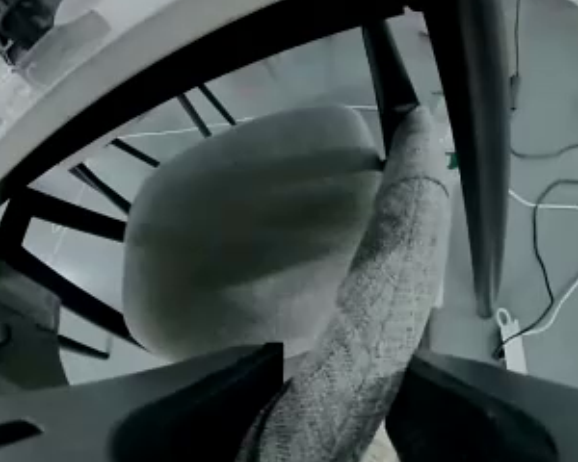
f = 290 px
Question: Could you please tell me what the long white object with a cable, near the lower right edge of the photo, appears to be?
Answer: It appears to be a power strip.

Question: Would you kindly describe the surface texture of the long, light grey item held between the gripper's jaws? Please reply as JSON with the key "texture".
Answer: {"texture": "knitted or woven fabric"}

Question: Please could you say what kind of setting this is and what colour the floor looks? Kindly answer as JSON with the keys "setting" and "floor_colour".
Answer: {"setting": "indoor room", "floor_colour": "grey"}

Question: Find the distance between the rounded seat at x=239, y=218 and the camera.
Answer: 385 mm

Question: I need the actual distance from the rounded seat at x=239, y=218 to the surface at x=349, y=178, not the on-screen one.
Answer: 152 mm

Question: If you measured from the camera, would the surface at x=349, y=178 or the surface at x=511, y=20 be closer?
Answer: The surface at x=349, y=178

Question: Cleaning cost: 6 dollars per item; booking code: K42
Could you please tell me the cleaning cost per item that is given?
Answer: 6 dollars per item

